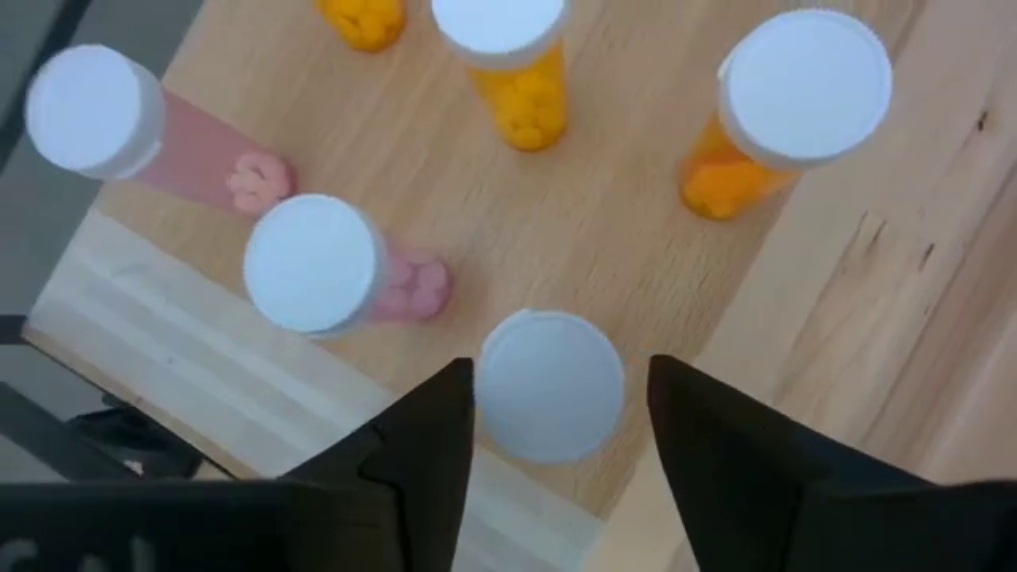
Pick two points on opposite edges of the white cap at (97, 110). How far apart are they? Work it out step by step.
True size ~ 2.6 cm
Edge pixels: (76, 170), (118, 52)
Size in the image = sqrt((118 - 76)**2 + (170 - 52)**2) = 125 px
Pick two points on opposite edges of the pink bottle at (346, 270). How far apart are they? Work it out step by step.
True size ~ 2.3 cm
Edge pixels: (309, 334), (374, 225)
Size in the image = sqrt((374 - 309)**2 + (334 - 225)**2) = 127 px
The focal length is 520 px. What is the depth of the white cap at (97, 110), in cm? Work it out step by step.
Depth = focal length * true size / size in the image = 520 * 2.6 / 125 = 10.8 cm
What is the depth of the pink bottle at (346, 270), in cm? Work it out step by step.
Depth = focal length * true size / size in the image = 520 * 2.3 / 127 = 9.4 cm
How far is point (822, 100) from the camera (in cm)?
8.6
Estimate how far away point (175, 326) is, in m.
0.163
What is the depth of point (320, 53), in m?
0.164
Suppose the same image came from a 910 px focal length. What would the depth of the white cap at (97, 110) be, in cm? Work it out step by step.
Depth = focal length * true size / size in the image = 910 * 2.6 / 125 = 18.9 cm
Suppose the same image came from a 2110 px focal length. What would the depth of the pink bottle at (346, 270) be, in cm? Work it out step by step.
Depth = focal length * true size / size in the image = 2110 * 2.3 / 127 = 38.2 cm
